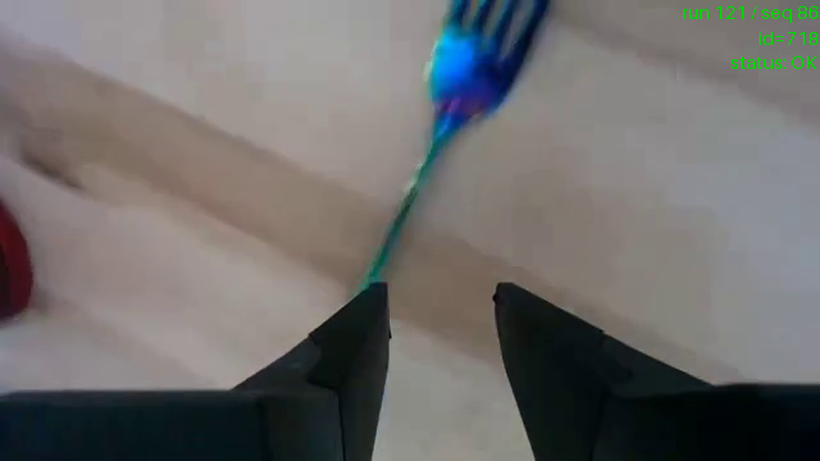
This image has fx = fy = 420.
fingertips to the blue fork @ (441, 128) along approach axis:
0.023 m
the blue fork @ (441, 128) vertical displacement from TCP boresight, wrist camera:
0.042 m up
